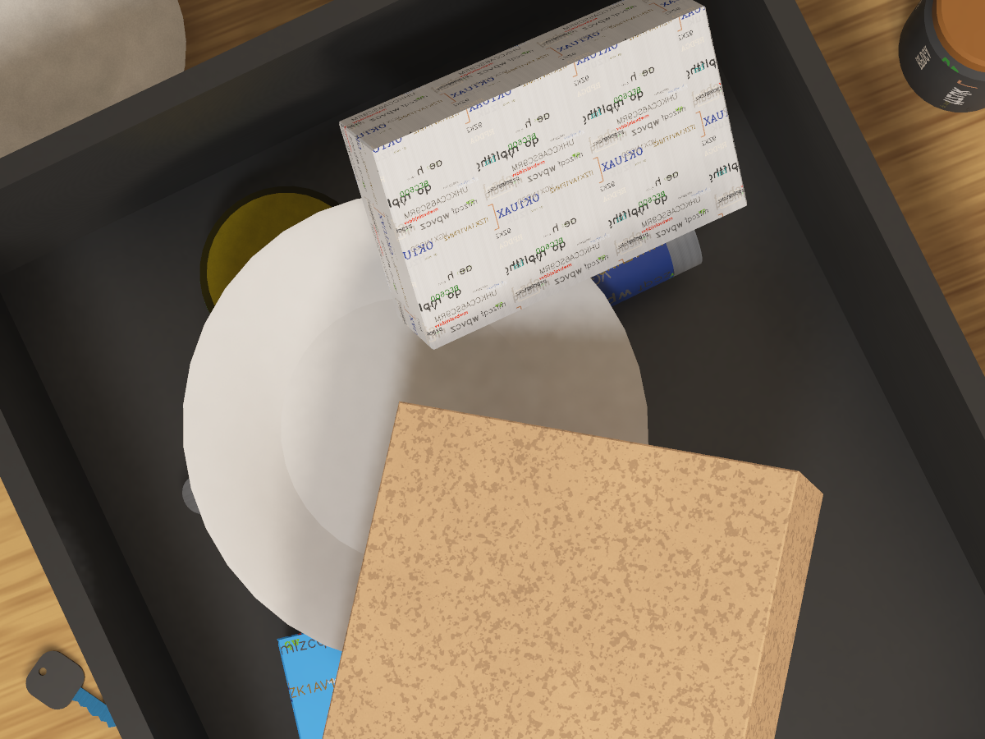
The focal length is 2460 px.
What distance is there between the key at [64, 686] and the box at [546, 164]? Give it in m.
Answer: 0.366 m
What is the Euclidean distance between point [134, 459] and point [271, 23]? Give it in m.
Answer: 0.231 m
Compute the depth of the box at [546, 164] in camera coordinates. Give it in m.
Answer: 1.077 m
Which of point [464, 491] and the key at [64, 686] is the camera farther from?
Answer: the key at [64, 686]
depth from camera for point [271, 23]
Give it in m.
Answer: 1.248 m
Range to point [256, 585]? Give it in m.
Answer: 1.092 m
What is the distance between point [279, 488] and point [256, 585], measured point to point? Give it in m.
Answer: 0.048 m
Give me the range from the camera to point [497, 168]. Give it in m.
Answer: 1.067 m
